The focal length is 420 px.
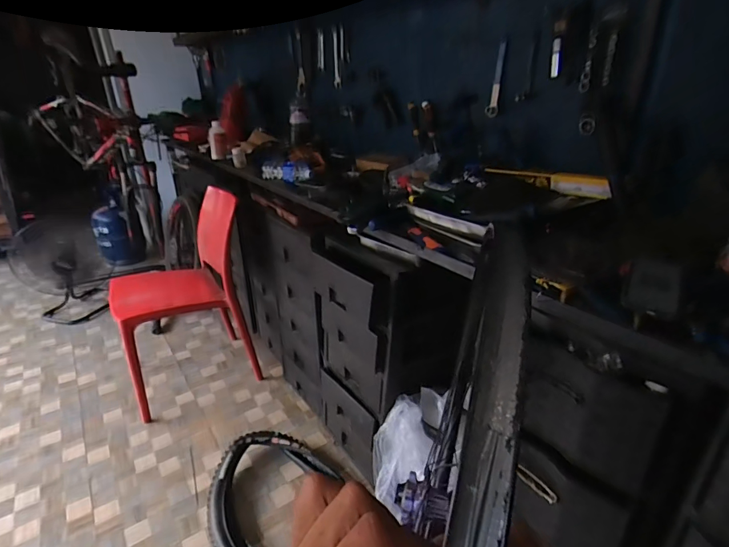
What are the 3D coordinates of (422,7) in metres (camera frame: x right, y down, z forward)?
(0.166, -0.770, 1.204)

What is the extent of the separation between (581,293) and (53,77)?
8.261ft

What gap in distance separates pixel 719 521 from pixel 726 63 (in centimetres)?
69.5

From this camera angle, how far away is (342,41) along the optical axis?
155.0cm

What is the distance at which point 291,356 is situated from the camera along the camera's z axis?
170.0 cm

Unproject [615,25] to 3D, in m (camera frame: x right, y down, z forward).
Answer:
(0.508, -0.501, 0.843)

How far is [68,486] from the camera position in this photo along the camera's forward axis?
1371 mm

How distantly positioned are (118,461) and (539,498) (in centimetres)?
139.8

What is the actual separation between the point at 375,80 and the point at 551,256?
1.050 meters

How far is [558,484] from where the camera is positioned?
0.701 meters

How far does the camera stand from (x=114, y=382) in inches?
71.87

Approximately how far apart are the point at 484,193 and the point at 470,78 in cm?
39.3

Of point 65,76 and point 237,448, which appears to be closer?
point 237,448

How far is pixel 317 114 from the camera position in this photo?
1819 mm

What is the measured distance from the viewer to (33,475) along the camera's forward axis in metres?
1.398

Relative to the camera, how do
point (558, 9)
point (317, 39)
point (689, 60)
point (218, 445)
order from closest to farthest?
point (689, 60)
point (558, 9)
point (218, 445)
point (317, 39)

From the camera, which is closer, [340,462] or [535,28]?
[535,28]

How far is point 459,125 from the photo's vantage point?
3.970ft

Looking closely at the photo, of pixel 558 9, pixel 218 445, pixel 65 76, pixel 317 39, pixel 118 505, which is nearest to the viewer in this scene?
pixel 558 9

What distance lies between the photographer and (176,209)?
257.1 cm

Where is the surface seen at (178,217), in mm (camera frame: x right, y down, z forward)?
(-1162, -347, 2597)

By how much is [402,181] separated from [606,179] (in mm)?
428

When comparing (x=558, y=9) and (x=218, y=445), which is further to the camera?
(x=218, y=445)
